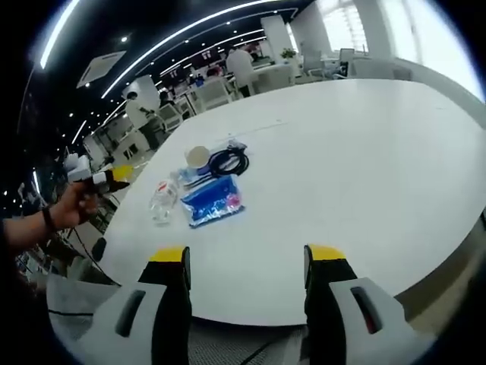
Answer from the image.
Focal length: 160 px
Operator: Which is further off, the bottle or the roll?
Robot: the roll
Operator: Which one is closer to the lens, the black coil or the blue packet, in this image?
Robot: the blue packet
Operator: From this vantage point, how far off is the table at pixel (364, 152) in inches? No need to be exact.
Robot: 12 inches
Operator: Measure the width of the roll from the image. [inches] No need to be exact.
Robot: 3 inches
